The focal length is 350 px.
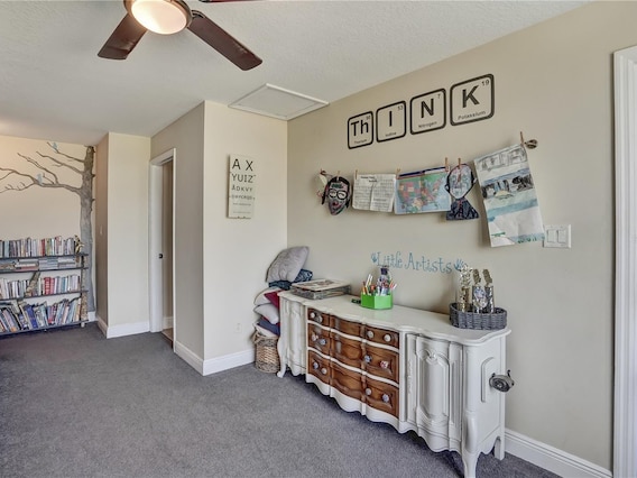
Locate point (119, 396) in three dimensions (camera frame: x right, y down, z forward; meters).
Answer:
(-1.52, 1.20, 2.68)

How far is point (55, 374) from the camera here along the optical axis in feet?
10.1

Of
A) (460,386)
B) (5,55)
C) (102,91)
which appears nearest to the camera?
(460,386)

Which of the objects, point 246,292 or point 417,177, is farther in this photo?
point 246,292

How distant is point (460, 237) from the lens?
7.36 ft

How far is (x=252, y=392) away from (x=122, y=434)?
2.97 ft

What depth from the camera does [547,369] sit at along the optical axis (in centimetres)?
192

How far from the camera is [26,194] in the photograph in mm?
4332

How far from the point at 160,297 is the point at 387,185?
327cm

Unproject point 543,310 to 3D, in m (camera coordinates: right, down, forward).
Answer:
(1.21, 0.38, 1.93)

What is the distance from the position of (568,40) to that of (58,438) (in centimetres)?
364

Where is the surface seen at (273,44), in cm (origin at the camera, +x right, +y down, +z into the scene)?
(-27, -116, 212)

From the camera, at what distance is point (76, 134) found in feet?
13.5

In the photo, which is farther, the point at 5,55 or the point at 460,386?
the point at 5,55

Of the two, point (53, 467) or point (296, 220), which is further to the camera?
point (296, 220)

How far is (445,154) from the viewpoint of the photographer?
7.62 ft

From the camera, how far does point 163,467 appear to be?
6.22 feet

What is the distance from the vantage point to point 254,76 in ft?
8.48

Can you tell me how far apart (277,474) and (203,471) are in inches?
15.5

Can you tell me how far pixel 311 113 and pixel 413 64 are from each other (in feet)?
3.83

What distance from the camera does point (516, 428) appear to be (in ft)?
6.66

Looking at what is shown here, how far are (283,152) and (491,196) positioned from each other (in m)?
2.15

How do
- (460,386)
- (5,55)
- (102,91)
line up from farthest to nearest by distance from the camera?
(102,91), (5,55), (460,386)
